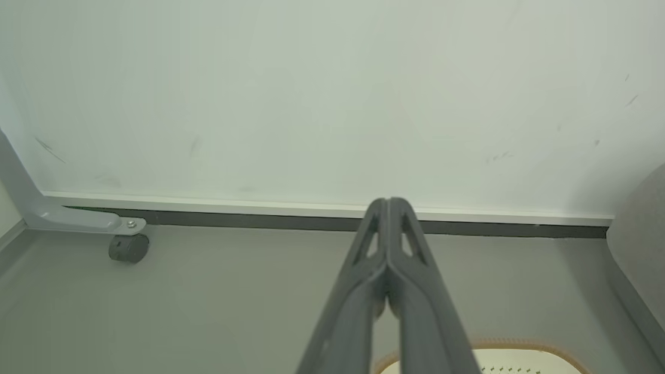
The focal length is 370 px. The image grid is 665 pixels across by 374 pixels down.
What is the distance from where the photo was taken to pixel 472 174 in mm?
711

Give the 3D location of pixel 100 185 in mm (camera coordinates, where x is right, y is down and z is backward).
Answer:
(-459, -2, -791)

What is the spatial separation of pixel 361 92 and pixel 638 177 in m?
0.614

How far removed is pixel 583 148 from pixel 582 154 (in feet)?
0.047

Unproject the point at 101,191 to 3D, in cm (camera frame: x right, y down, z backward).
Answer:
(-46.3, 1.0, -80.0)

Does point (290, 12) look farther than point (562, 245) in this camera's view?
No

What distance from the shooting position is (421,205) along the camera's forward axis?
75.9cm

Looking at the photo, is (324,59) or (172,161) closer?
(324,59)

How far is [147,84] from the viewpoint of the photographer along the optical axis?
65.4cm

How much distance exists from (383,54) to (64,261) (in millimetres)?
720

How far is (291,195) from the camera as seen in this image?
2.543 feet

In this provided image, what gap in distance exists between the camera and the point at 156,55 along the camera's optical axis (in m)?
0.624

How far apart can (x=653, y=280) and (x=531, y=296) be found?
214 millimetres

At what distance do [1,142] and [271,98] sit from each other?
45.3cm

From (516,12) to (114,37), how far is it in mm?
623

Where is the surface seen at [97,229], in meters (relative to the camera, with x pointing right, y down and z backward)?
(-0.433, 0.079, -0.734)

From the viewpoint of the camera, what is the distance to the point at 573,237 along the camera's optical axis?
786 mm

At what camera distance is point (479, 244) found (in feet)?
2.561

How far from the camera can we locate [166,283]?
72.0 cm

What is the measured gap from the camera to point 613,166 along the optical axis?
0.673 meters

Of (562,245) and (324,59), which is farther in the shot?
(562,245)
